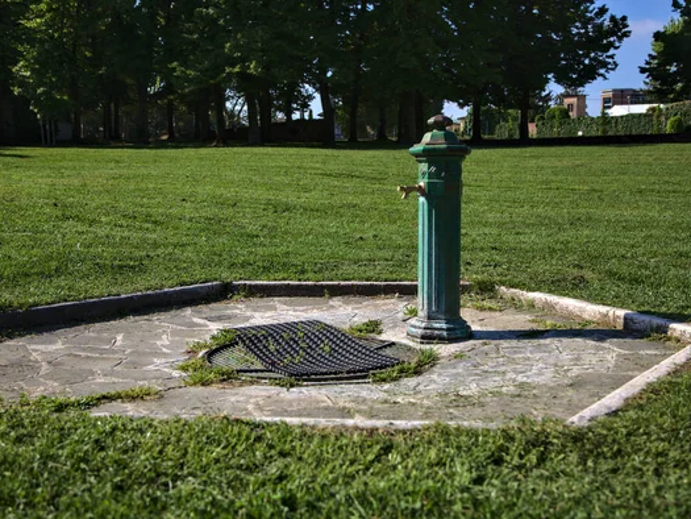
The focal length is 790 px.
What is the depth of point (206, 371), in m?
4.859
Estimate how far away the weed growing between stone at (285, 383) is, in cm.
468.0
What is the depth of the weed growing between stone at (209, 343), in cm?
566.4
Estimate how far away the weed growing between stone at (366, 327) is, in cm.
608.2
